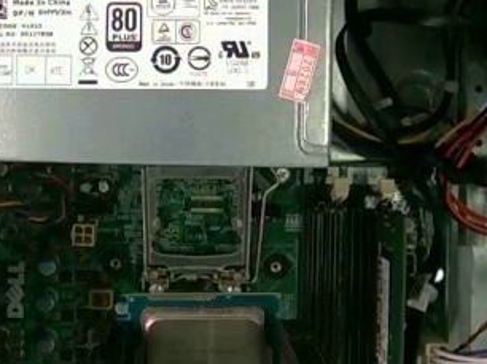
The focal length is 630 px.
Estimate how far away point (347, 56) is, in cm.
30.4
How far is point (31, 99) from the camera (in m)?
0.15
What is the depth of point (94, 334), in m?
0.29
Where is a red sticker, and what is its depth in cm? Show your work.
Location: (298, 80)
Endpoints: (293, 99), (307, 42)
Size in pixels = √((307 - 293)² + (99 - 42)²) = 59 px
Actual size ≈ 1.5 cm
Distance = focal length · actual size / size in pixels = 630 · 1.5 / 59 = 16.0 cm
